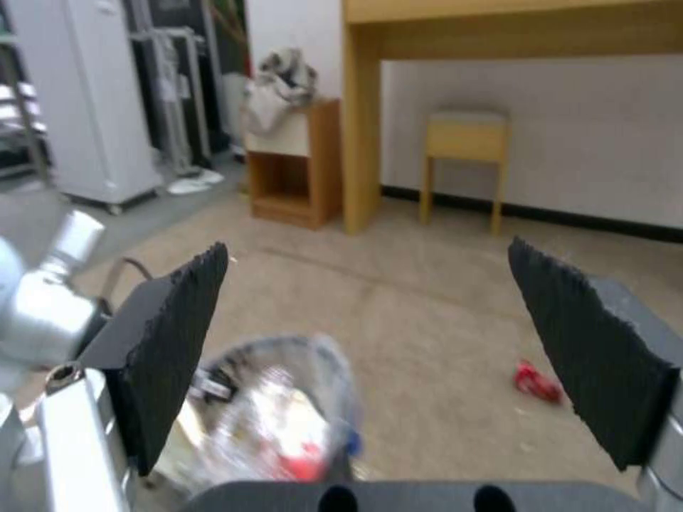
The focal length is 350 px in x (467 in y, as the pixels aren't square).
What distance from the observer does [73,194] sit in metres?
2.099

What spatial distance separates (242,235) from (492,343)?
1.184m

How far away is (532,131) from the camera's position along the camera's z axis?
1622 millimetres

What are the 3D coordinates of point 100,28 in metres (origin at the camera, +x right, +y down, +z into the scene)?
(-1.236, -0.889, 1.749)

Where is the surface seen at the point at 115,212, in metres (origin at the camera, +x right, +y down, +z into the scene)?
(-1.296, -0.202, 1.959)

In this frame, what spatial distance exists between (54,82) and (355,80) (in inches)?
62.48

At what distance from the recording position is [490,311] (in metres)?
1.165

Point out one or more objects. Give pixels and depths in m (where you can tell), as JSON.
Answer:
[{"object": "bin", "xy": [277, 413]}, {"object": "red wrapper", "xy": [538, 380], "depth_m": 0.868}]

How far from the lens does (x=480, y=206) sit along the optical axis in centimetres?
179.5

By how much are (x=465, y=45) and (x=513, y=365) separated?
44.64 inches

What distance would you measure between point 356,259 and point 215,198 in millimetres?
1096

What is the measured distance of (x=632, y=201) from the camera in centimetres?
150.7

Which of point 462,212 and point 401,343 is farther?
point 462,212

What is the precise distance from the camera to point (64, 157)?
1.950 meters

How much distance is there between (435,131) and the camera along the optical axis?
1.572 metres

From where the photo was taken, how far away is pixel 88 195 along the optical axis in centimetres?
197.8

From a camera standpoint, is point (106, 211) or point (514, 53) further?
point (106, 211)

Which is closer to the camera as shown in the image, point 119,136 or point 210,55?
point 119,136
